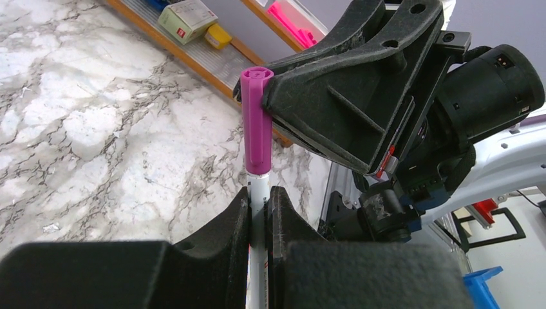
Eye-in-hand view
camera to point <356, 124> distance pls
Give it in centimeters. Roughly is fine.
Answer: Approx. 15 cm.
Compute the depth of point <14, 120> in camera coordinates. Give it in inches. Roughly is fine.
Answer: Approx. 10 in.
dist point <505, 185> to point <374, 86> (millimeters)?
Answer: Approx. 305 mm.
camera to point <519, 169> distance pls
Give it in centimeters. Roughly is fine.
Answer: Approx. 33 cm.
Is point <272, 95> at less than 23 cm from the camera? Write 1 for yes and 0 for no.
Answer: 1
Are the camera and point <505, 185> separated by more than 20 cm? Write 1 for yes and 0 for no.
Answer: 1
